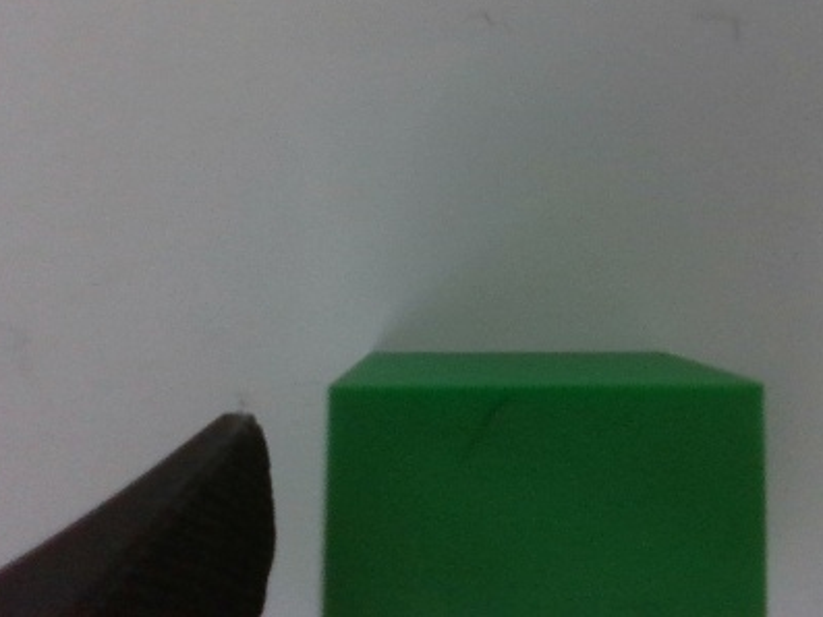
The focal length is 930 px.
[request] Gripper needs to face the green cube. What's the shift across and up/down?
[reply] 1 mm to the left, 8 mm up
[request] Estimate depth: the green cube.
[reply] 110 mm
